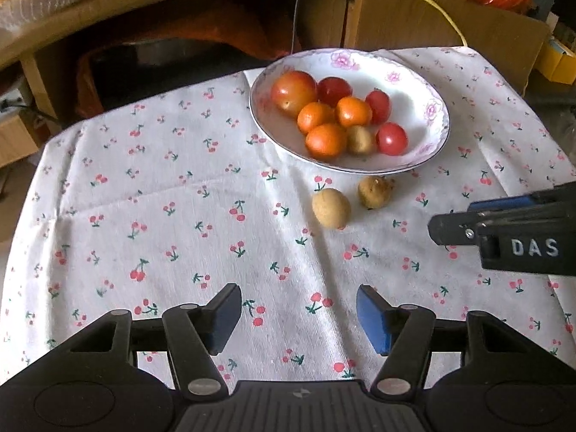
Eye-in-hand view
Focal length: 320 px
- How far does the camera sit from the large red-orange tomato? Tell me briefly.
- Somewhere near 25.6 cm.
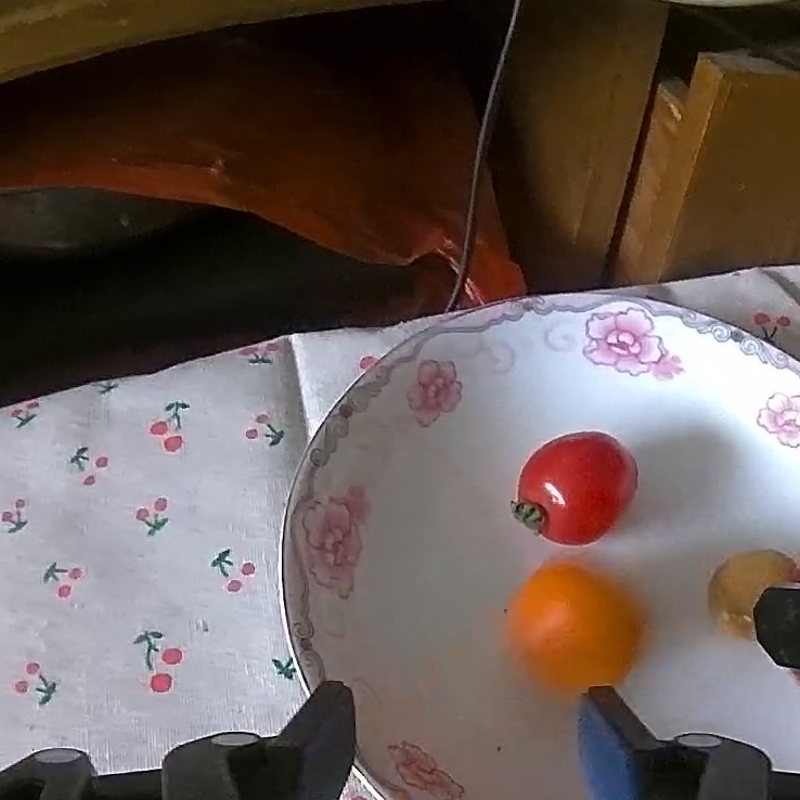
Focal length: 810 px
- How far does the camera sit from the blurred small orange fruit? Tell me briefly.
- Somewhere near 19.3 cm.
